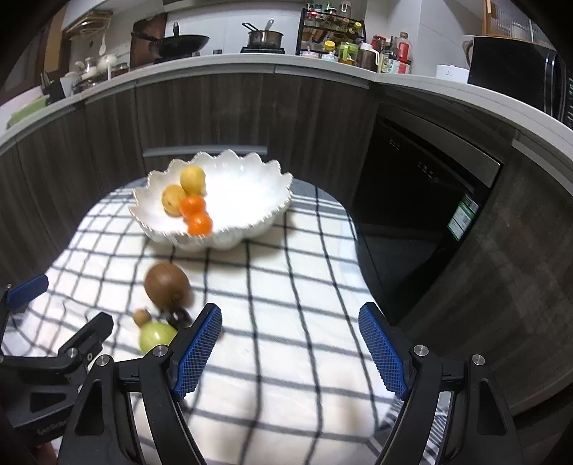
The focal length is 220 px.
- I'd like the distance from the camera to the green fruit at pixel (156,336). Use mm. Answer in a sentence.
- Relative to the camera, the green fruit at pixel (156,336) sits at a depth of 172mm.
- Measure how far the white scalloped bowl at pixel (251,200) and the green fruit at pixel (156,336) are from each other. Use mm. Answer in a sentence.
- The real-world distance between the white scalloped bowl at pixel (251,200) and the green fruit at pixel (156,336) is approximately 310mm.
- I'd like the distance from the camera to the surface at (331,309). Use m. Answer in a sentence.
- From the viewpoint of this photo, the surface at (331,309) is 0.270m away.
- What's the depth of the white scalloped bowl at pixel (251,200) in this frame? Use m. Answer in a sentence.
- The white scalloped bowl at pixel (251,200) has a depth from the camera of 0.421m.
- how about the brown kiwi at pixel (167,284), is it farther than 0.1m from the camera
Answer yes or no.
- Yes
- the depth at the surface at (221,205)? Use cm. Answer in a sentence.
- The range from the camera to the surface at (221,205) is 40.6cm.
